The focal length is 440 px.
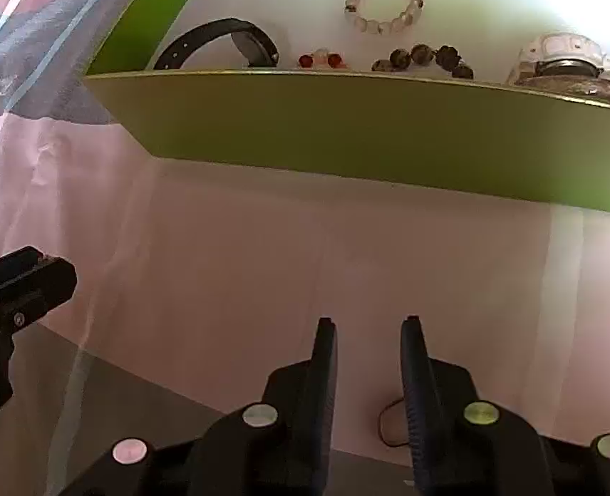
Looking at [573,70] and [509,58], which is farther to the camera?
[509,58]

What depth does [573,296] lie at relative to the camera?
0.505 ft

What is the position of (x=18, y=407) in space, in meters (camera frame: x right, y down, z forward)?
(-0.173, 0.095, 0.207)

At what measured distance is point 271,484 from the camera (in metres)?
0.068

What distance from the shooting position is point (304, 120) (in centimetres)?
16.4

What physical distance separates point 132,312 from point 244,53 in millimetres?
154

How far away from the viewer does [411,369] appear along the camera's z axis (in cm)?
9.3

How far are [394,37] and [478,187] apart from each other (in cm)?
10.9

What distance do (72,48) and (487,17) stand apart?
0.334 metres

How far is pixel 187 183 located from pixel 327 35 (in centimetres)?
11.8

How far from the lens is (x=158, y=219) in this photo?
22.2cm

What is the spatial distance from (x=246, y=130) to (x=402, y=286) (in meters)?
0.093

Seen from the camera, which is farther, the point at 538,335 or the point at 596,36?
the point at 596,36

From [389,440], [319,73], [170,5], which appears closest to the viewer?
[319,73]

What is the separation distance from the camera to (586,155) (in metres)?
0.130

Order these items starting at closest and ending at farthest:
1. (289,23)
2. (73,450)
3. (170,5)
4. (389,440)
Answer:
(389,440)
(73,450)
(170,5)
(289,23)

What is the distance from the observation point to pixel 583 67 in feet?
0.497

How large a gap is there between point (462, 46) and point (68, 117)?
0.270 m

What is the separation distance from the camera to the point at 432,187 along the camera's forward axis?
0.186 meters

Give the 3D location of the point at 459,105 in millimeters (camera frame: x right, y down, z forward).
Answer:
(49, -46, 129)

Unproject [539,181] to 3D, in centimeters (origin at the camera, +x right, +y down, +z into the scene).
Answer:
(9.3, -2.6, 15.6)

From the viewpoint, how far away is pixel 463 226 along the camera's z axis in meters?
0.177

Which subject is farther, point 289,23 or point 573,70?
point 289,23
